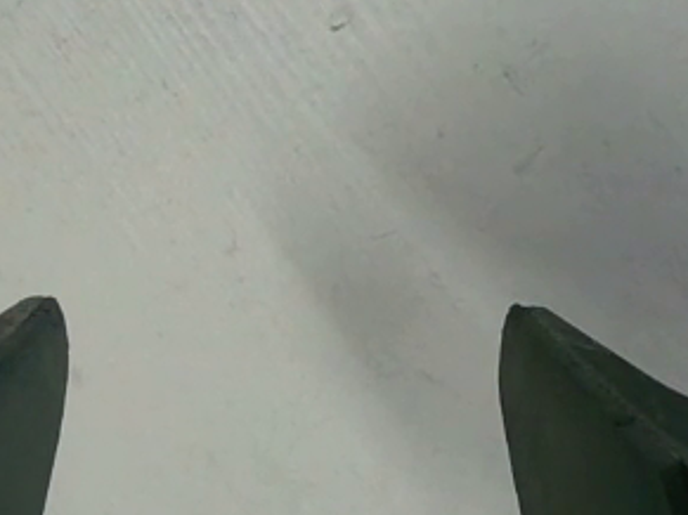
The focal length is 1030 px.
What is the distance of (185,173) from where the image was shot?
0.208 m

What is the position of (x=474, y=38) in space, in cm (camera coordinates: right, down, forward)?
(2.1, -3.5, 16.3)

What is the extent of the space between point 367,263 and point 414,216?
1.6cm

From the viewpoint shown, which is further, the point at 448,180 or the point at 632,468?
the point at 448,180

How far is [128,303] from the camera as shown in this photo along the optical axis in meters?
0.237

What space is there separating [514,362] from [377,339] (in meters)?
0.066

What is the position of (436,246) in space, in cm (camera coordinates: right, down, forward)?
(1.6, -0.2, 18.6)

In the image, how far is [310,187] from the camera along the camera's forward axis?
194mm

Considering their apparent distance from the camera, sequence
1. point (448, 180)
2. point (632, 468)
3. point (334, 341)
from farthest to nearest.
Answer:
point (334, 341), point (448, 180), point (632, 468)

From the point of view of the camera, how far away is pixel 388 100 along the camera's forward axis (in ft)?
0.577

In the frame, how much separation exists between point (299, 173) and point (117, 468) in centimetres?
11.9

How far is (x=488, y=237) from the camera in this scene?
180 mm

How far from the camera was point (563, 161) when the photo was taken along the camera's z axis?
6.54 inches

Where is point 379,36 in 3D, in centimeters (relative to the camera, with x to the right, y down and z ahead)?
(0.6, -3.7, 17.1)

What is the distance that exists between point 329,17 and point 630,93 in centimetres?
5.2

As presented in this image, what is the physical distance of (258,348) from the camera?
223mm

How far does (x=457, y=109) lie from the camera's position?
171 millimetres

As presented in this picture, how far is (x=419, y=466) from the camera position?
21.7cm

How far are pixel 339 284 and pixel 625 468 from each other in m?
0.112

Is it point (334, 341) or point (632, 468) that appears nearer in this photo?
point (632, 468)

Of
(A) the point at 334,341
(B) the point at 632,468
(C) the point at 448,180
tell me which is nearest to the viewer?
(B) the point at 632,468

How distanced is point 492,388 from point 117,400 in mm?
105
